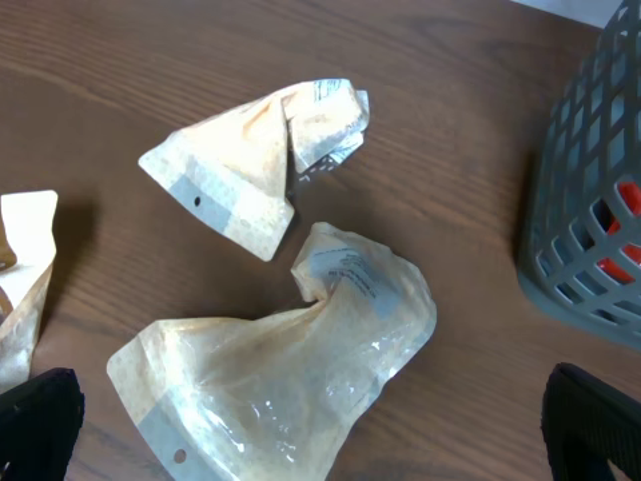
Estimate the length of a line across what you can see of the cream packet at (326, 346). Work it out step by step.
Real size ≈ 21.1 cm
Endpoints: (153, 452), (426, 286)
Size in the image = sqrt((426 - 153)^2 + (452 - 286)^2) = 320 px
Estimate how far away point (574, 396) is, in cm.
8.4
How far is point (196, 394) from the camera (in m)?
0.265
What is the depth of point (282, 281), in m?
0.337
